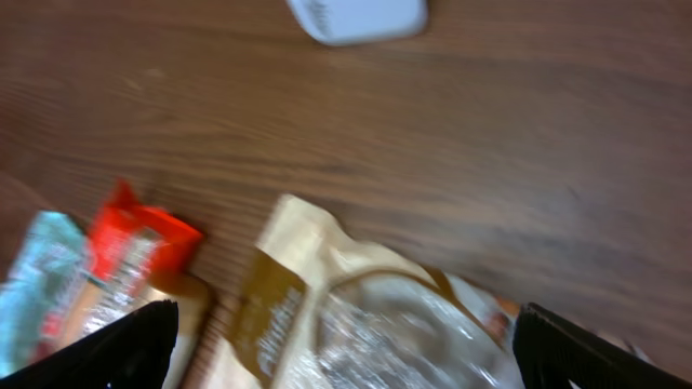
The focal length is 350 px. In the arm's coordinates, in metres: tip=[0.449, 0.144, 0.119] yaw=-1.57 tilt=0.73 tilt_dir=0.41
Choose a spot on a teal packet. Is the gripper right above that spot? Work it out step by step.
Teal packet: at (47, 277)
Going straight down, the gripper lands at: (411, 297)
Error right in the image ≈ -0.301 m
Error up in the image ≈ 0.007 m
Image right, in the arm's axes = (cos(yaw), sin(yaw)) = (cos(-1.57), sin(-1.57)) = (0.001, -1.000)
Image up, in the arm's axes = (-sin(yaw), cos(yaw)) = (1.000, 0.001)
Move = error right · image right + error up · image up = -0.301 · (0.001, -1.000) + 0.007 · (1.000, 0.001) = (0.007, 0.301) m
New position = tip + move = (0.449, 0.144) + (0.007, 0.301) = (0.456, 0.445) m
Length of the move = √(0.007² + 0.301²) = 0.301 m
Lined up (within 0.02 m)? 0.301 ≥ 0.02, so no
